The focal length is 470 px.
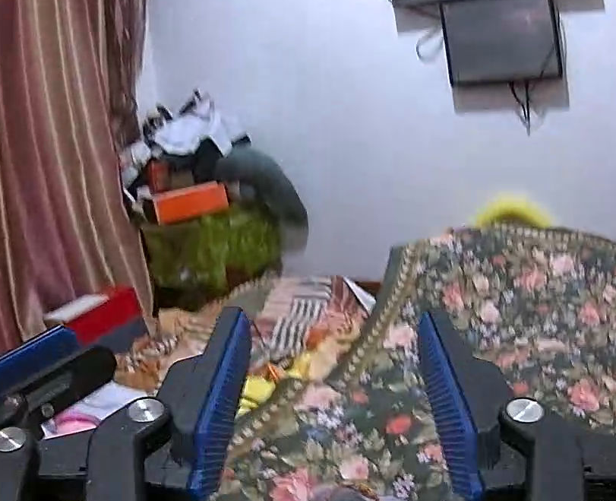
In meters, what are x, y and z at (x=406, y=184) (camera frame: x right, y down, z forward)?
(0.377, -0.251, 1.760)

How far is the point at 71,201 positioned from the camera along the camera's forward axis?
1799 millimetres

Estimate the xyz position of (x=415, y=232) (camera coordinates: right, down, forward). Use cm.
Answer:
(41.9, -6.9, 181.1)

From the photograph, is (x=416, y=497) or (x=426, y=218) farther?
(x=426, y=218)

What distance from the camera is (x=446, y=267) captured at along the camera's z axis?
2.884 feet

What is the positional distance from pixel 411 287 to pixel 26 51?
180.3 cm

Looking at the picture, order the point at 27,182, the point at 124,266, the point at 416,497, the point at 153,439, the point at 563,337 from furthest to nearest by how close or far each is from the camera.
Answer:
the point at 124,266 → the point at 27,182 → the point at 563,337 → the point at 416,497 → the point at 153,439

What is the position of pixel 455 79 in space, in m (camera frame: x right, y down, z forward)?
(0.499, -0.574, 1.463)

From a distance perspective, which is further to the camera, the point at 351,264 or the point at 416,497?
the point at 351,264

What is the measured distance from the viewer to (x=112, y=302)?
4.291 ft

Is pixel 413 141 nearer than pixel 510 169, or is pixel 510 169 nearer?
pixel 510 169

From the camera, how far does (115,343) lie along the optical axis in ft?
4.042

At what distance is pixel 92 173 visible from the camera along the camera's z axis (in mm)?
1851

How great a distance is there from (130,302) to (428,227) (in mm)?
1115

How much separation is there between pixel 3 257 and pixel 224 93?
121.5cm

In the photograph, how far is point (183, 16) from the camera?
2.053m

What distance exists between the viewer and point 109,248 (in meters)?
1.886

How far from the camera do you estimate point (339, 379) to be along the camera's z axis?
2.412 ft

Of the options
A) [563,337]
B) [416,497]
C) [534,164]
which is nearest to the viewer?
[416,497]

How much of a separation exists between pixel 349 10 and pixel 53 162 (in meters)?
1.359

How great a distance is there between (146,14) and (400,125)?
148.3 centimetres

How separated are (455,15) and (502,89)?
11.91 inches

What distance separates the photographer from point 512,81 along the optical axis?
1.411m
